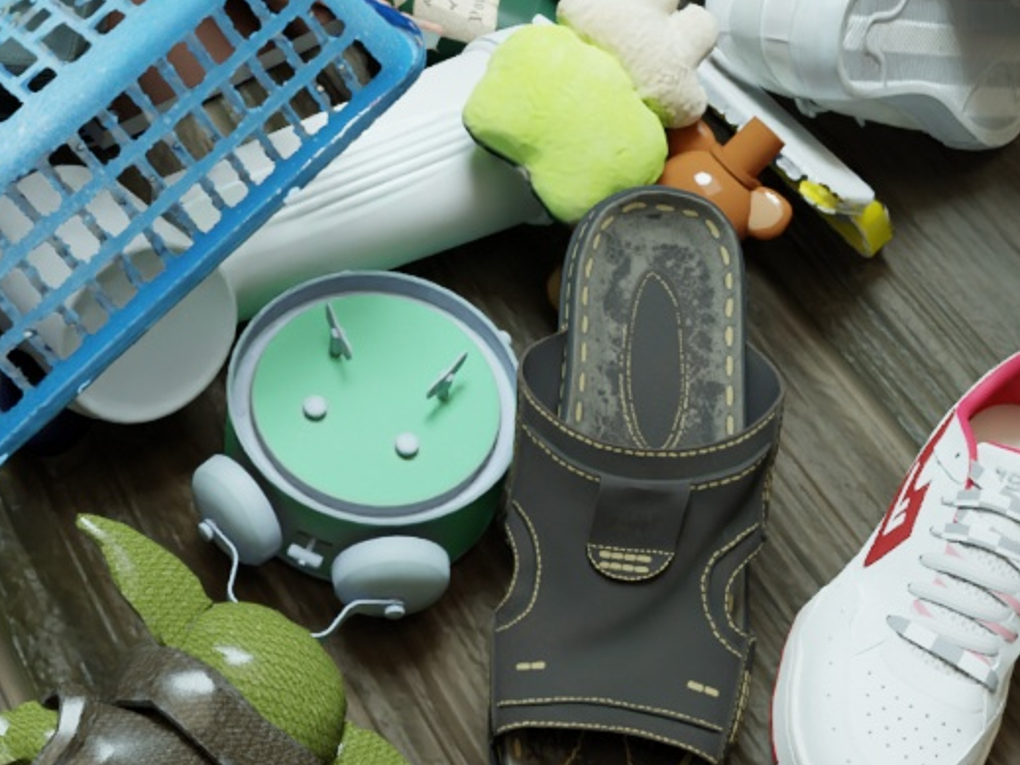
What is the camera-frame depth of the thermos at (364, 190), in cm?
83.1
